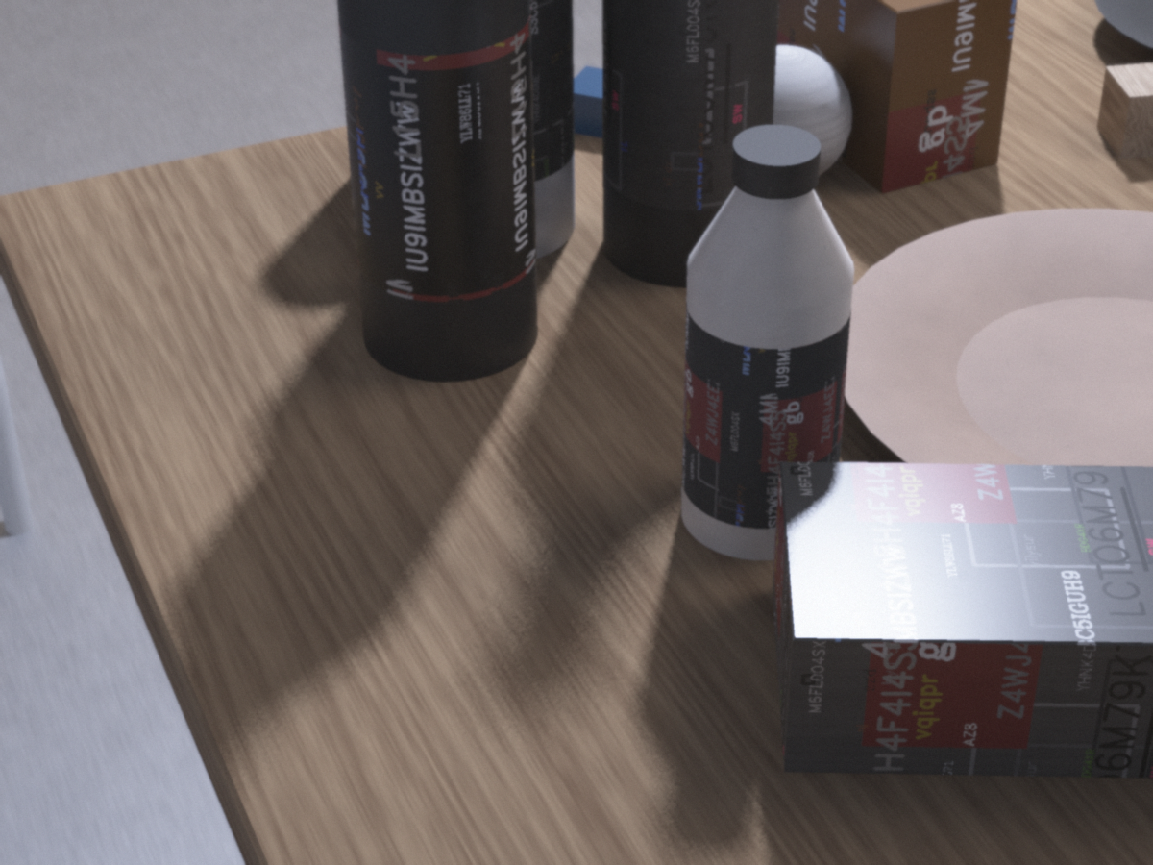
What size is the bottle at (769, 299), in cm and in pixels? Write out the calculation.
Actual size: about 16.5 cm
Endpoints: (762, 560), (774, 124)
Apparent size = sqrt((774 - 762)^2 + (560 - 124)^2) = 436 px
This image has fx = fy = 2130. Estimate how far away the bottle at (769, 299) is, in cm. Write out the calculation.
Depth = focal length * actual size / apparent size = 2130 * 16.5 / 436 = 80.6 cm
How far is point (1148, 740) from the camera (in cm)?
69.4
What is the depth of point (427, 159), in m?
0.84
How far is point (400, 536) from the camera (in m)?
0.81
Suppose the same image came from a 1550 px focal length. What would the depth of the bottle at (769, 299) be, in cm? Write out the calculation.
Depth = focal length * actual size / apparent size = 1550 * 16.5 / 436 = 58.7 cm
